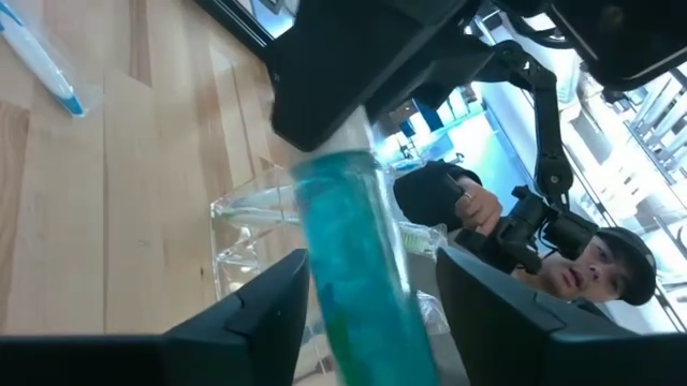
left-right and up-down from the tool axis to the blue-bristled toothbrush: Left 22.3 cm / up 7.7 cm.
the blue-bristled toothbrush forward separation from the jaw tips along the gripper's axis: 14.8 cm.
range to the teal tube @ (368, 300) from gripper tips: 3.5 cm.
